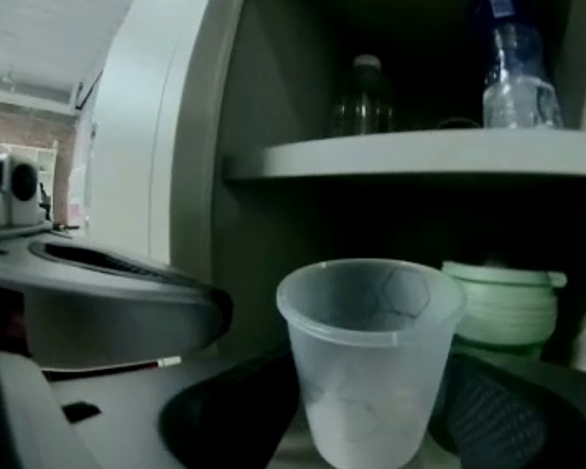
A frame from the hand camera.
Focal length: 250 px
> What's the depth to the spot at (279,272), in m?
approx. 0.27 m
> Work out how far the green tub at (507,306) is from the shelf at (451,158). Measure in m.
approx. 0.09 m
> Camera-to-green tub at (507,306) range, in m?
approx. 0.10 m
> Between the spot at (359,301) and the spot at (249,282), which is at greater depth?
the spot at (249,282)
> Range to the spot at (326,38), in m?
approx. 0.28 m
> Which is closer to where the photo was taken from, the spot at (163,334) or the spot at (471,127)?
the spot at (163,334)
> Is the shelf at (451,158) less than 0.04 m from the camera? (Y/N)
N
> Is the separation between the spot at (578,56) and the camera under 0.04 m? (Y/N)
N
